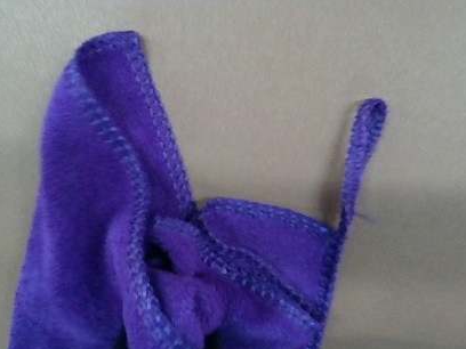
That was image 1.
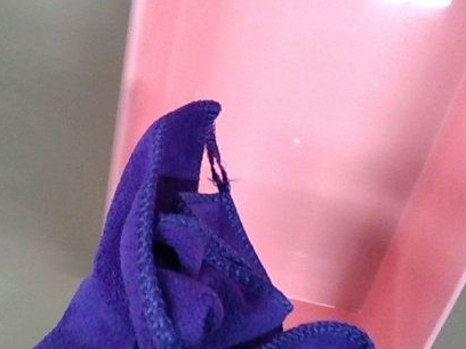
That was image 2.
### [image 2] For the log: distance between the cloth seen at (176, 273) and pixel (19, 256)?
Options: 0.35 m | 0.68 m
0.35 m

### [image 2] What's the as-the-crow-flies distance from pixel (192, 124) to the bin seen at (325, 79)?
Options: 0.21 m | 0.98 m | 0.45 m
0.21 m

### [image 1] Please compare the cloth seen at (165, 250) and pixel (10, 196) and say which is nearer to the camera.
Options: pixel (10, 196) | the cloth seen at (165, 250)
the cloth seen at (165, 250)

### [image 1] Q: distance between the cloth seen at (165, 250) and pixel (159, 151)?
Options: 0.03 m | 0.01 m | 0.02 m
0.03 m

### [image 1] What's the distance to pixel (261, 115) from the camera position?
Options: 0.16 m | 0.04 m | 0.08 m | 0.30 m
0.16 m

